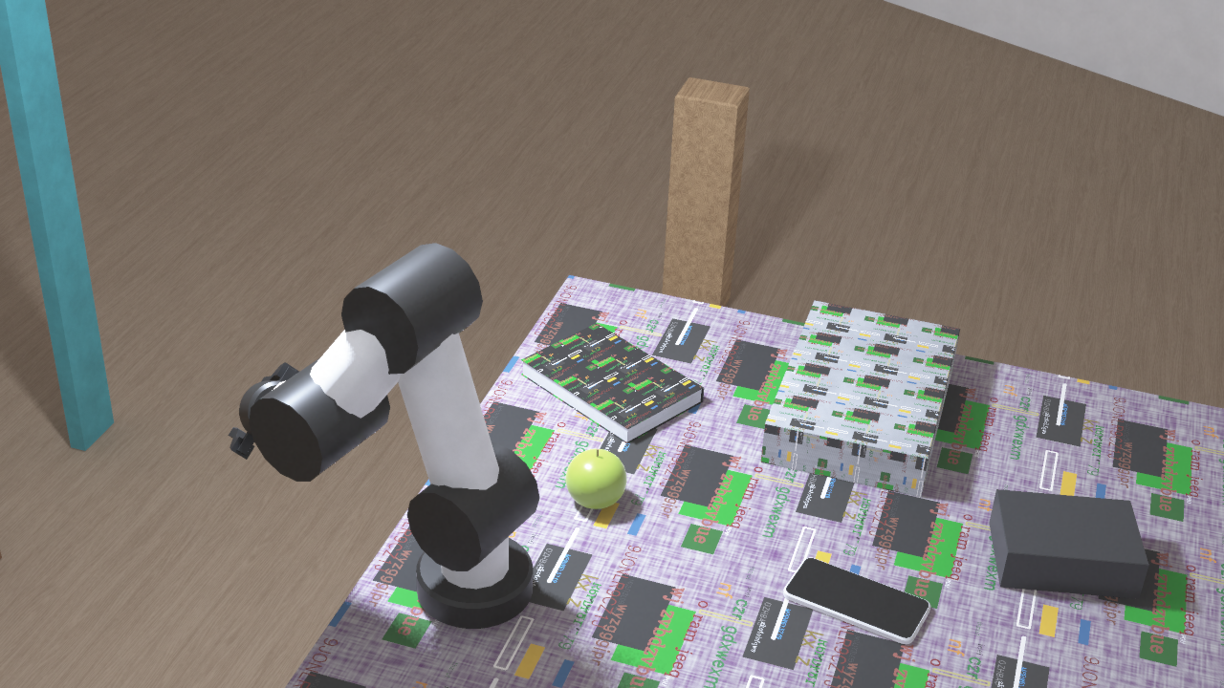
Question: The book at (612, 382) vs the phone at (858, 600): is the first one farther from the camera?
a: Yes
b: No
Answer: a

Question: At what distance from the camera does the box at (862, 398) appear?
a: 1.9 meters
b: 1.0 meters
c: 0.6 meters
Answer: a

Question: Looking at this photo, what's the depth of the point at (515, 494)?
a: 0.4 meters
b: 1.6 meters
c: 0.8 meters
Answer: b

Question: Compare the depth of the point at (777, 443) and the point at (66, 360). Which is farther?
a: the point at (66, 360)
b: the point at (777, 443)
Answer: a

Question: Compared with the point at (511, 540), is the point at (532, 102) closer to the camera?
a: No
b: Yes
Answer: a

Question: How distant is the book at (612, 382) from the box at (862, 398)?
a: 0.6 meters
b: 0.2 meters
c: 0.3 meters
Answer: c

